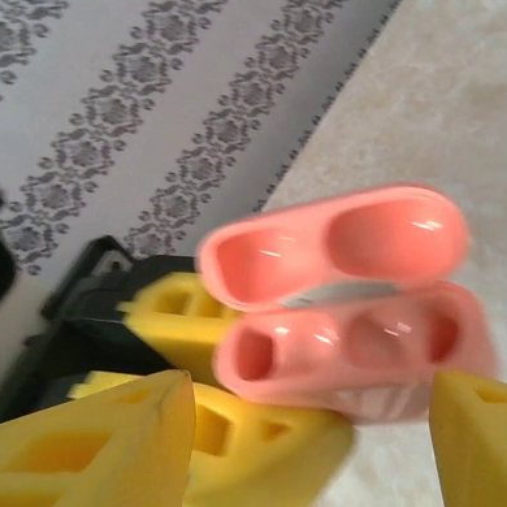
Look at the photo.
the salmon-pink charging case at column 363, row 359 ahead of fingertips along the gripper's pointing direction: 9mm
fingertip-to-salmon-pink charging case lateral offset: 10mm to the right
